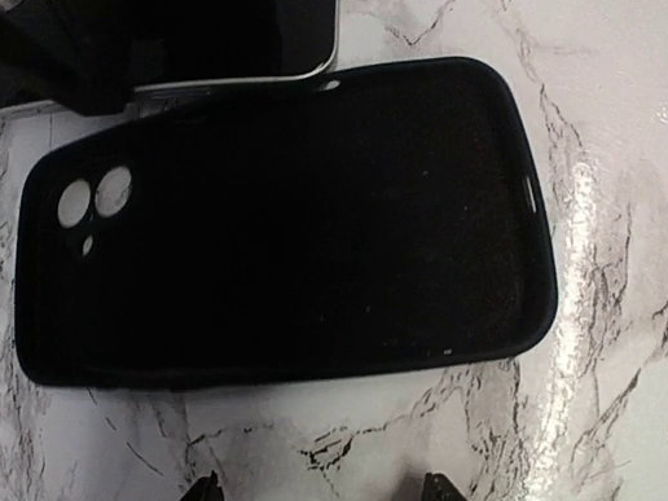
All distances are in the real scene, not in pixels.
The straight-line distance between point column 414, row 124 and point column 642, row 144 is 7 centimetres.
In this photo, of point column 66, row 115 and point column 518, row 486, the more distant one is point column 66, row 115.
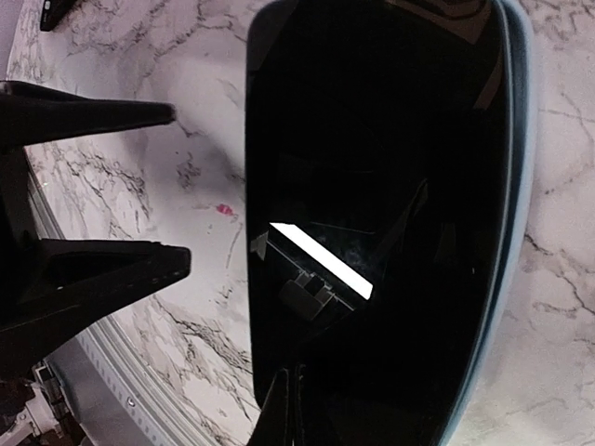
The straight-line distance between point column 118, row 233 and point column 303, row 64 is 16 centimetres.
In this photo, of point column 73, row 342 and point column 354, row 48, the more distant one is point column 73, row 342.
